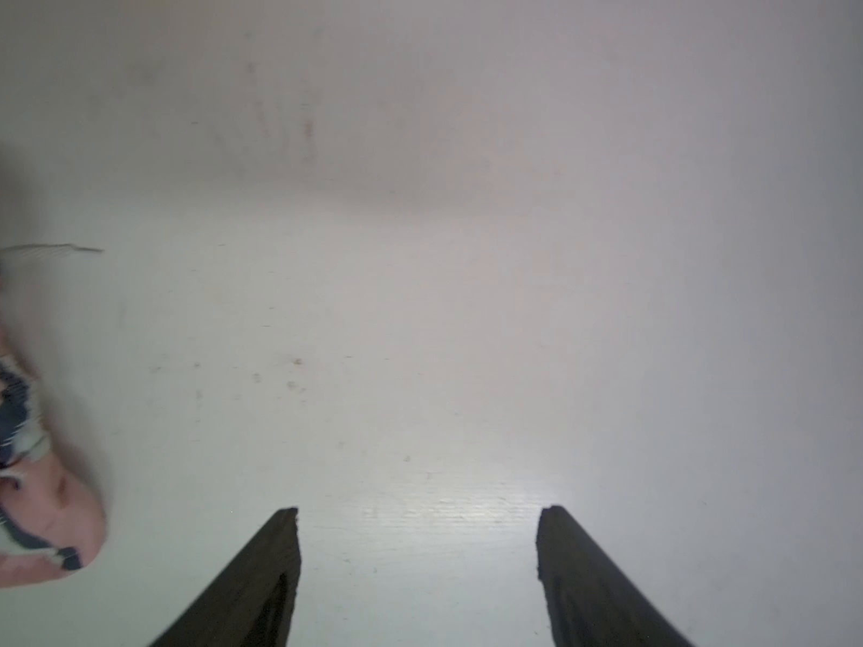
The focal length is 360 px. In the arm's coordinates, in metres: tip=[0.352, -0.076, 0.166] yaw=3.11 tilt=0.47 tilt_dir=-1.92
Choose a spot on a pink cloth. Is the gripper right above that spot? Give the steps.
Pink cloth: at (6, 520)
Spot straight below the gripper: (389, 391)
Error right in the picture ≈ -0.209 m
Error up in the picture ≈ -0.053 m
Picture right, in the arm's axes = (cos(yaw), sin(yaw)) = (cos(3.11), sin(3.11)) = (-1.000, 0.032)
Picture up, in the arm's axes = (-sin(yaw), cos(yaw)) = (-0.032, -1.000)
Move = error right × picture right + error up × picture up = -0.209 × (-1.000, 0.032) + (-0.053) × (-0.032, -1.000) = (0.211, 0.046) m
Target = tip + move = (0.352, -0.076) + (0.211, 0.046) = (0.563, -0.030) m
Distance to move = √(0.211² + 0.046²) = 0.216 m
Lined up (within 0.02 m)? 0.216 ≥ 0.02, so no
